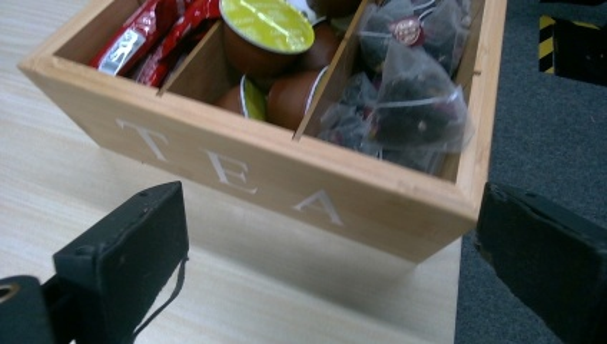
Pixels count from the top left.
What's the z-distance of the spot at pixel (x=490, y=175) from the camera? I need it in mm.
The spot at pixel (x=490, y=175) sits about 927 millimetres away.
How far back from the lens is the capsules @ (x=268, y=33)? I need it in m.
0.159 metres.
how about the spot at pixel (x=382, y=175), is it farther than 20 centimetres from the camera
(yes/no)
no
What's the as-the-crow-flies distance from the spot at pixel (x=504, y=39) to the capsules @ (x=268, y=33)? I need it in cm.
It comes to 141.4 centimetres.
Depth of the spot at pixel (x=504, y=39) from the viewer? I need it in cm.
Looks like 121.9 centimetres.
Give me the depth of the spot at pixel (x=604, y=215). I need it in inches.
The spot at pixel (x=604, y=215) sits about 34.1 inches away.
